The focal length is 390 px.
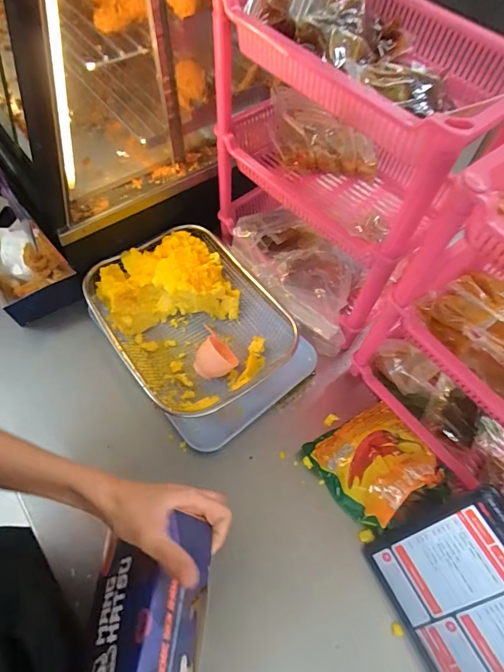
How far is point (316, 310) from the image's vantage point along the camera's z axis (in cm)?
52.6

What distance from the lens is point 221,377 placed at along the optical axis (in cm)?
53.0

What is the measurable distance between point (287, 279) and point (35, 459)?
36.6cm

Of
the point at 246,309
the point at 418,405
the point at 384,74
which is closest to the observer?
the point at 384,74

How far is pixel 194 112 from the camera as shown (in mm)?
550

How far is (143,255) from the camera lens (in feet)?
1.929

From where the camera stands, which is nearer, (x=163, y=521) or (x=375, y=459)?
(x=163, y=521)

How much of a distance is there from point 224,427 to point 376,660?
0.985ft

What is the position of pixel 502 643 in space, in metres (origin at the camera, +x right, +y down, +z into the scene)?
(0.240, 0.295, 0.373)

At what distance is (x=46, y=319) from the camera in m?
0.591

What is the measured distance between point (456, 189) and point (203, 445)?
1.245ft

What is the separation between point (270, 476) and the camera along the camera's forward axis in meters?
0.502

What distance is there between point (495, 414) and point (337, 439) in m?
0.190

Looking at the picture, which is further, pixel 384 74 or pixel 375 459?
pixel 375 459

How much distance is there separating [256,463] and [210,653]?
217 mm

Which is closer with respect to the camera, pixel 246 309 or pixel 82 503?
pixel 82 503

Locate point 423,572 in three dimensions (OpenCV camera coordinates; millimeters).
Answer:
(184, 254, 417)

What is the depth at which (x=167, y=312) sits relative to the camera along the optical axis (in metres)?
0.585

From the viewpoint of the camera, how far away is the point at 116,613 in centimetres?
32.4

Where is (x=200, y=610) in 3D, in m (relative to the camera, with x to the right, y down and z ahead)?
(-0.052, 0.277, 0.393)

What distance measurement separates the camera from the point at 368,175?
1.727ft

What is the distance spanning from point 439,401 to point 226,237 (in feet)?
1.308

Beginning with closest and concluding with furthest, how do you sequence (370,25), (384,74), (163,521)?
1. (163,521)
2. (384,74)
3. (370,25)
